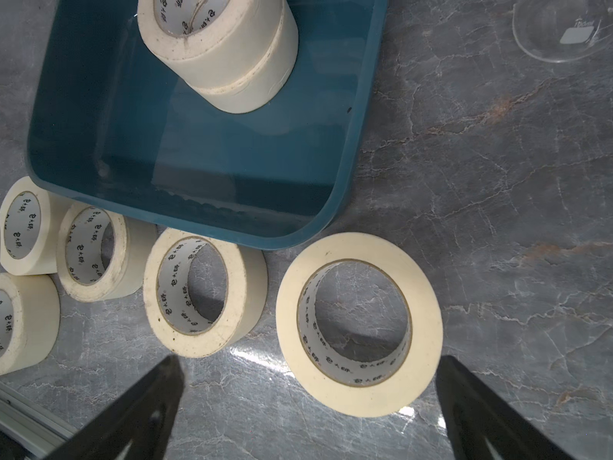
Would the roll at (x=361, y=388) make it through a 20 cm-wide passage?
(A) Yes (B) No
A
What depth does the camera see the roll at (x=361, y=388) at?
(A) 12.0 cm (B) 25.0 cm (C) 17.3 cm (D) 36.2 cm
C
